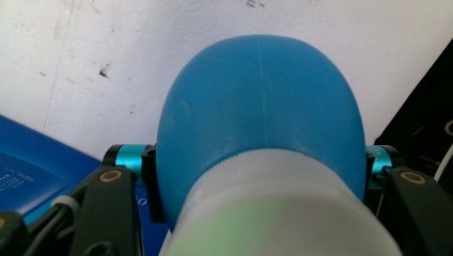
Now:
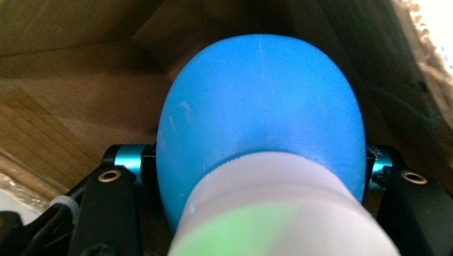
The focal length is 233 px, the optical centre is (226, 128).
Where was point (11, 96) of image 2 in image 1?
out of view
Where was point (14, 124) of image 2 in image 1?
out of view
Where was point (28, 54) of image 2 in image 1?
out of view
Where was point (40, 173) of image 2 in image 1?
out of view
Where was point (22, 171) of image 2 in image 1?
out of view
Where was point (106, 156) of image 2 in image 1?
on the gripper
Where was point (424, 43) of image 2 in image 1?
out of view
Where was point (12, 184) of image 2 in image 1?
out of view
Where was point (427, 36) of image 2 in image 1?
out of view
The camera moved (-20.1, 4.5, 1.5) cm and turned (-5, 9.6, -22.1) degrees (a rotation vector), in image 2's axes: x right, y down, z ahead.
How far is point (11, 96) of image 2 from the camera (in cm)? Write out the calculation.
Same point in image 1: out of view, so can't triangulate
Depth ~ 7.4 cm
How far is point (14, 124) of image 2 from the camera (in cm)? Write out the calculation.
Same point in image 1: out of view, so can't triangulate
Depth ~ 6.9 cm
